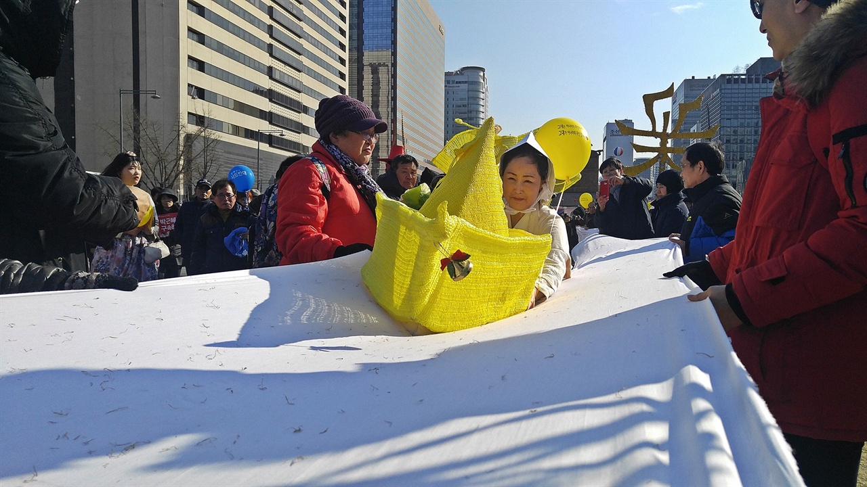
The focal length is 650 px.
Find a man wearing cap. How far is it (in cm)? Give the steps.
Position in the image: (331, 187)
Edge pixels: (309, 261), (355, 99)
Apparent size = √((355 − 309)² + (261 − 99)²) = 168 px
Real size ≈ 78.1 cm
Depth = focal length × real size / apparent size = 650 × 78.1 / 168 = 302.2 cm
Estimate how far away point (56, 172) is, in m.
1.90
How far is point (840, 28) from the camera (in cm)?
174.3
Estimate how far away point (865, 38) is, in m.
1.73
